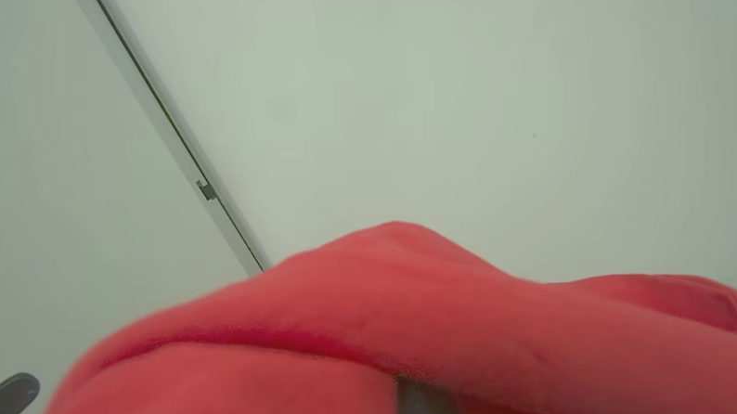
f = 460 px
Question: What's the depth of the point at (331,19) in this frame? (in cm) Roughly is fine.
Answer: 55

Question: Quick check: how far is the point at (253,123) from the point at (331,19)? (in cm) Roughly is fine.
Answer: 21

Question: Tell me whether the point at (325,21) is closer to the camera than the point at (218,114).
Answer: Yes.

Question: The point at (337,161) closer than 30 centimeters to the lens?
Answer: No.

